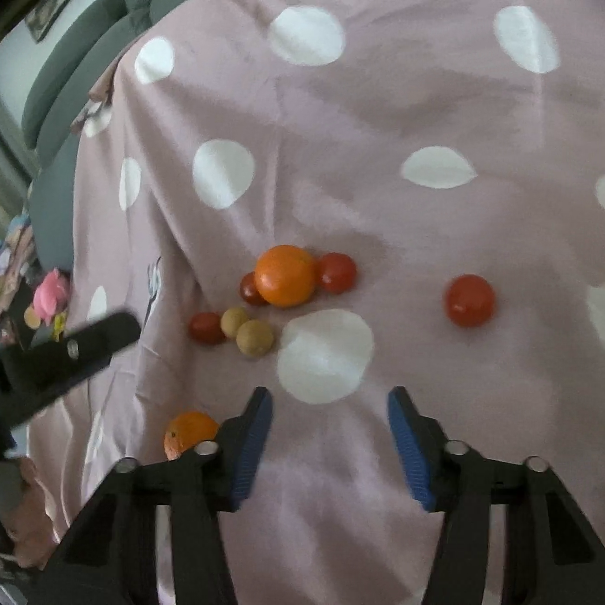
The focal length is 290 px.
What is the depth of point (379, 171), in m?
0.220
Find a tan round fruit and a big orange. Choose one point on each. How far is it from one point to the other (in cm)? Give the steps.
Tan round fruit: pixel (254, 339), depth ≈ 18.5 cm
Big orange: pixel (285, 270), depth ≈ 18.7 cm
Difference across the image ≈ 5.0 cm
Depth difference = 18.7 - 18.5 = 0.2 cm
Straight-line distance = √(difference across the image² + depth difference²) = √(5.0² + 0.2²) = 5.0 cm
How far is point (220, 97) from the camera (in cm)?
20.7
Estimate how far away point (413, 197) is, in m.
0.196
